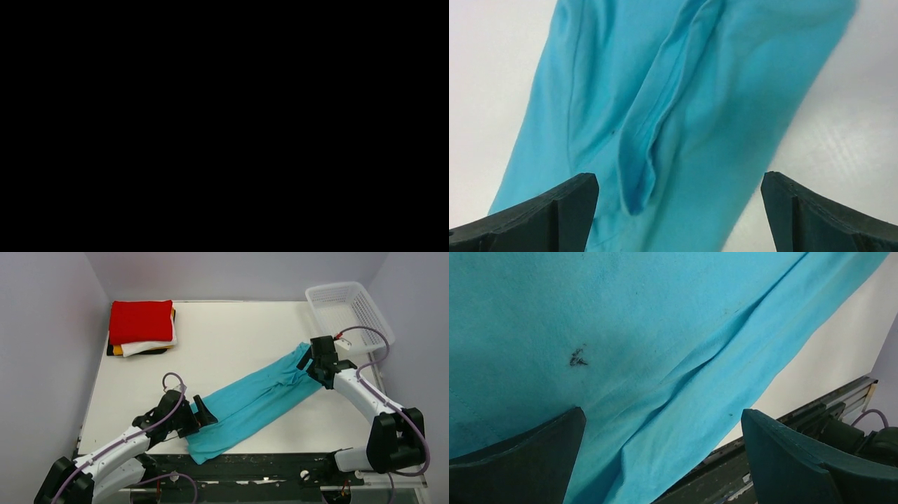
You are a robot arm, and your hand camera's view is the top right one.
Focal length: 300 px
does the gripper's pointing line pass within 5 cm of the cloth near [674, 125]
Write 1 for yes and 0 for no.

1

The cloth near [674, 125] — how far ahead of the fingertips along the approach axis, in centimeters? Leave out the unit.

6.7

